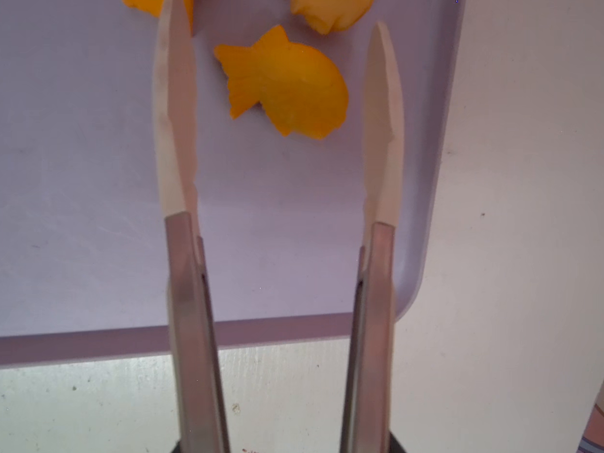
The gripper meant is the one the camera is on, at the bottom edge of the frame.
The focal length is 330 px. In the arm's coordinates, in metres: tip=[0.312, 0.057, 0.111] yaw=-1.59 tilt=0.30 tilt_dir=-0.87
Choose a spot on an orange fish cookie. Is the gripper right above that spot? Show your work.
Orange fish cookie: pixel (281, 73)
Spot straight below the gripper: (255, 302)
Offset right in the image ~ 0.013 m
Offset up in the image ~ 0.109 m
Image right, in the arm's axes = (cos(yaw), sin(yaw)) = (cos(-1.59), sin(-1.59)) = (-0.019, -1.000)
Image up, in the arm's axes = (-sin(yaw), cos(yaw)) = (1.000, -0.019)
Move = offset right * image right + offset up * image up = 0.013 * (-0.019, -1.000) + 0.109 * (1.000, -0.019) = (0.109, -0.015) m
Target = tip + move = (0.312, 0.057) + (0.109, -0.015) = (0.421, 0.042) m
Length of the move = sqrt(0.109**2 + (-0.015)**2) = 0.110 m
Lined up (within 0.02 m)? 0.110 >= 0.02, so no
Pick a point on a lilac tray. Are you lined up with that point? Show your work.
Lilac tray: pixel (3, 253)
Spot straight below the gripper: (255, 302)
Offset right in the image ~ -0.119 m
Offset up in the image ~ 0.034 m
Image right, in the arm's axes = (cos(yaw), sin(yaw)) = (cos(-1.59), sin(-1.59)) = (-0.019, -1.000)
Image up, in the arm's axes = (-sin(yaw), cos(yaw)) = (1.000, -0.019)
Move = offset right * image right + offset up * image up = -0.119 * (-0.019, -1.000) + 0.034 * (1.000, -0.019) = (0.036, 0.118) m
Target = tip + move = (0.312, 0.057) + (0.036, 0.118) = (0.348, 0.175) m
Length of the move = sqrt(0.036**2 + 0.118**2) = 0.123 m
Lined up (within 0.02 m)? 0.123 >= 0.02, so no
